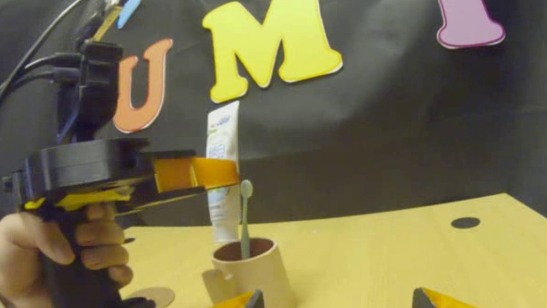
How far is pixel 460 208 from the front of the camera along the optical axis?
1.718 feet

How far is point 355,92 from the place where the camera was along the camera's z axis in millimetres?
593

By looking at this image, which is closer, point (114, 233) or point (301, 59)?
point (114, 233)

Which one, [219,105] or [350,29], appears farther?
[219,105]

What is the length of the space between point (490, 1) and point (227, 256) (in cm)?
71.1

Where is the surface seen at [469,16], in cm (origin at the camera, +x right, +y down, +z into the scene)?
(37.4, -33.1, 44.3)

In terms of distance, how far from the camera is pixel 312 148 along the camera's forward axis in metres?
0.658

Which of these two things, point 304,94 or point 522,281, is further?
point 304,94

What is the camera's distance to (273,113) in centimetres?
69.2

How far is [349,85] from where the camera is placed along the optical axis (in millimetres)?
599

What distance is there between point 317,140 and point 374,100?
160 millimetres

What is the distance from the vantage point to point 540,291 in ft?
0.596

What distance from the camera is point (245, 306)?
127mm

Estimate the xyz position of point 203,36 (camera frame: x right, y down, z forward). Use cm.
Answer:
(-22.0, -38.1, 78.7)

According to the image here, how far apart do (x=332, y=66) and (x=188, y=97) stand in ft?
1.381

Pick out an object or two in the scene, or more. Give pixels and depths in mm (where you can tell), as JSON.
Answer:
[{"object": "toothbrush", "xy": [246, 214]}, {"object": "cup", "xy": [251, 277], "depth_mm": 282}]

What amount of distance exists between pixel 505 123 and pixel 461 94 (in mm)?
122

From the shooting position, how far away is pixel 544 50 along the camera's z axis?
1.269 feet
